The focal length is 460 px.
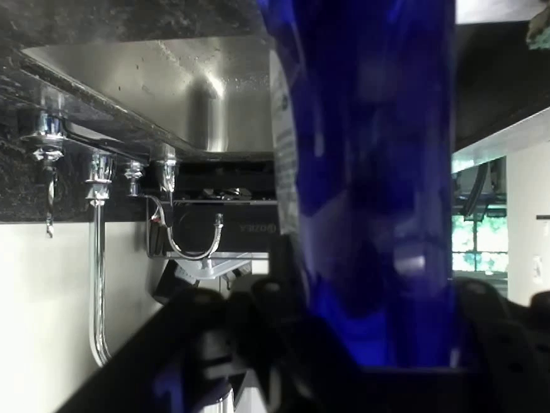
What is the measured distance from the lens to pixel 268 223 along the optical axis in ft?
2.590

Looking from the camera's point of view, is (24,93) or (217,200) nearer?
(24,93)

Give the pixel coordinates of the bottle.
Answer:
(366, 106)

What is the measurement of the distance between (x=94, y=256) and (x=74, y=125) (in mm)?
150

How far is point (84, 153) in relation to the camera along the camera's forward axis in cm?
51.0

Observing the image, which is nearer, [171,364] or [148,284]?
[171,364]

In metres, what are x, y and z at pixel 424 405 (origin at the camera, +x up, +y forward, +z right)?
(-0.037, 0.087, 0.028)

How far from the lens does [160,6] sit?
21.5cm

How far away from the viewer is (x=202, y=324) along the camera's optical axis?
0.353ft

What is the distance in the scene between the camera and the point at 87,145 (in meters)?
0.479

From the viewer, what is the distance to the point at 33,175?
51.2cm

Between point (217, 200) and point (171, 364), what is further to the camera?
point (217, 200)

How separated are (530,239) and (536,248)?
109mm

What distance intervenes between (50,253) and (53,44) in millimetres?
371

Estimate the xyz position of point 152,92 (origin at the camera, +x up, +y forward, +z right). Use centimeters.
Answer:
(13.7, 55.2, -14.6)

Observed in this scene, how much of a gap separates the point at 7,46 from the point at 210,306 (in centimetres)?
23.3

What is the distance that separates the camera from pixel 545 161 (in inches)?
171.98

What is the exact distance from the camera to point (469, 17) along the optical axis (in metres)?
0.226
